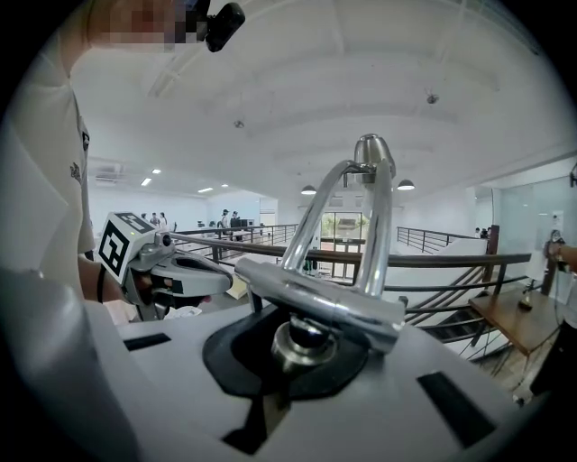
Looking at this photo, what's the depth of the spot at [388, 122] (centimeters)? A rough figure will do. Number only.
242
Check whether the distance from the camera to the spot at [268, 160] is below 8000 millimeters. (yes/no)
Yes.
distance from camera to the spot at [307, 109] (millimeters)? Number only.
2492
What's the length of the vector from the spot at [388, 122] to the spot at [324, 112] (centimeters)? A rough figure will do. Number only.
166
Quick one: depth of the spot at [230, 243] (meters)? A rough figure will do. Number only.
1.34
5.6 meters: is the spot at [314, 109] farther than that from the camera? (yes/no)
No.
